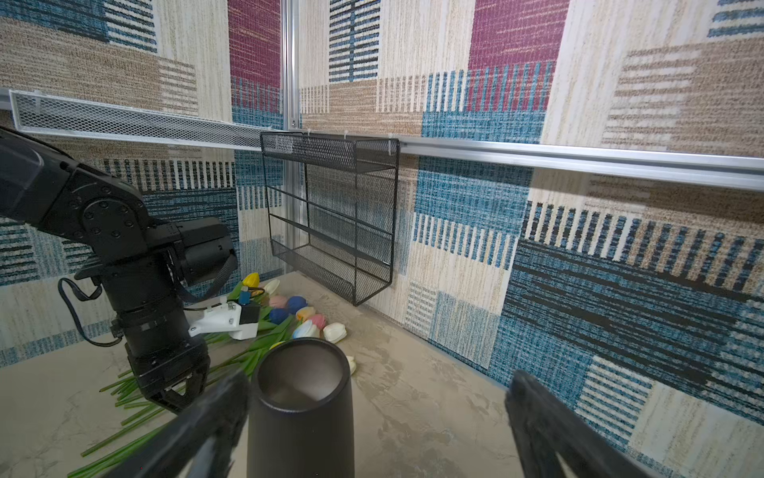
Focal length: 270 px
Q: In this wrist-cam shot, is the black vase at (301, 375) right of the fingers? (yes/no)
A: No.
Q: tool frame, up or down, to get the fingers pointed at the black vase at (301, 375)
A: Down.
